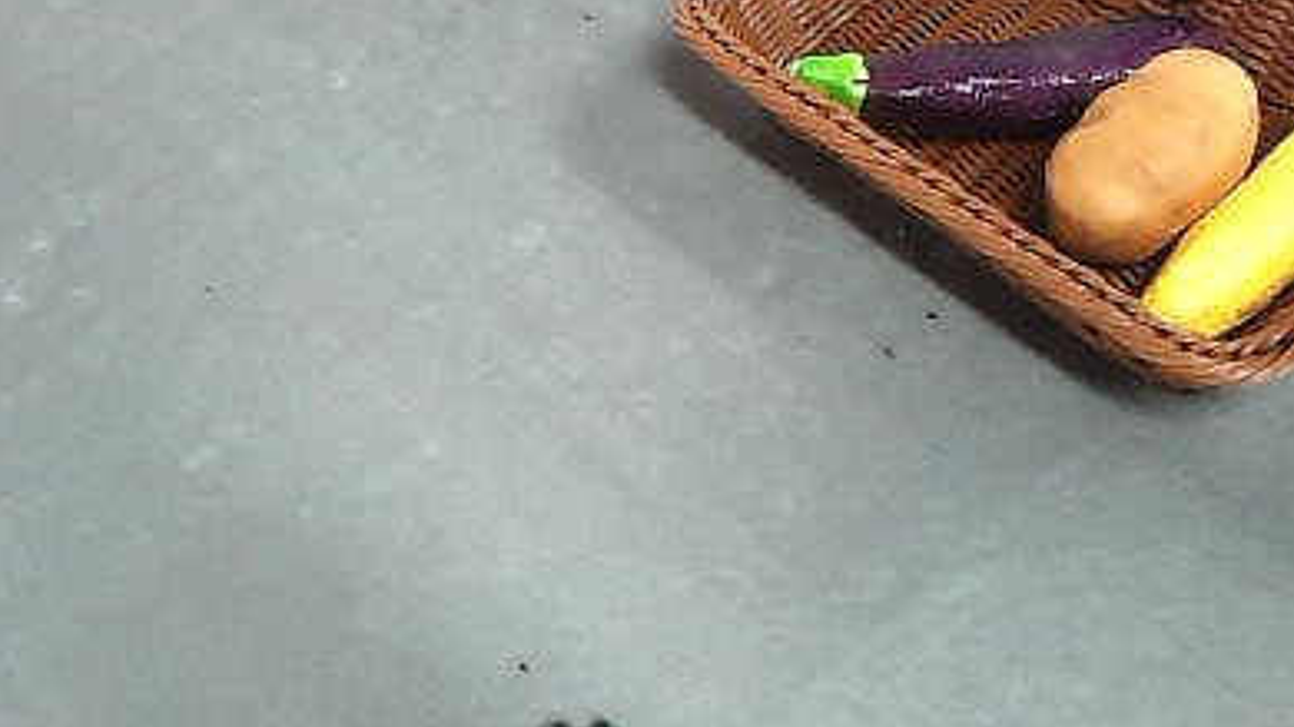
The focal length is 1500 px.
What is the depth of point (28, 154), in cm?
71.9
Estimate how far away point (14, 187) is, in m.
0.709
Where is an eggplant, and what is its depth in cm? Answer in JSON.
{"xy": [1020, 84], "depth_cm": 59.6}
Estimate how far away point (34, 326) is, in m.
0.660
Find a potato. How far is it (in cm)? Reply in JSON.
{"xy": [1159, 147], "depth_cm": 54.6}
